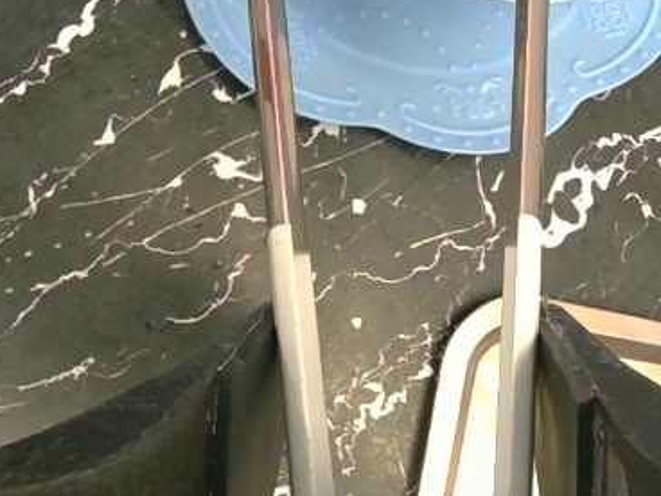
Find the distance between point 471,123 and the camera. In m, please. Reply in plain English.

Measured from the camera, point 471,123 is 0.326m away.

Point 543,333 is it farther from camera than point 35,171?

No

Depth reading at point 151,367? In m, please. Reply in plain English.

The camera is separated from point 151,367 by 0.316m.

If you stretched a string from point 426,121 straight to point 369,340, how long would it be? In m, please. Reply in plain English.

The distance from point 426,121 to point 369,340 is 0.095m.

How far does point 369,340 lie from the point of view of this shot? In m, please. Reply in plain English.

The distance from the camera to point 369,340 is 0.330m.

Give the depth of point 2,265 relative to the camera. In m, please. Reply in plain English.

Along the camera's viewing axis, point 2,265 is 0.309m out.

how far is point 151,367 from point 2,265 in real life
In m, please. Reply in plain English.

Point 2,265 and point 151,367 sit about 0.066m from each other.

